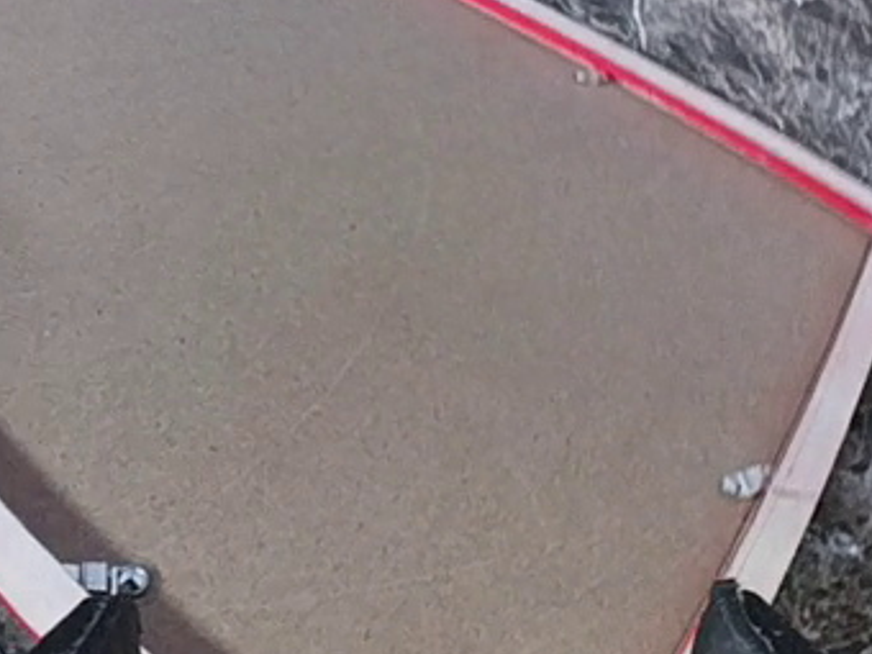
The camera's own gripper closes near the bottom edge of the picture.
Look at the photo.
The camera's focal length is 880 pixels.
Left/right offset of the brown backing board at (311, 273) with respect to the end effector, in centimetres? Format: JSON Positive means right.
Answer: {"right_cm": -3.3}
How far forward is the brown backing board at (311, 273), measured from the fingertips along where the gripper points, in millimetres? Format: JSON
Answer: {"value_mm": 171}
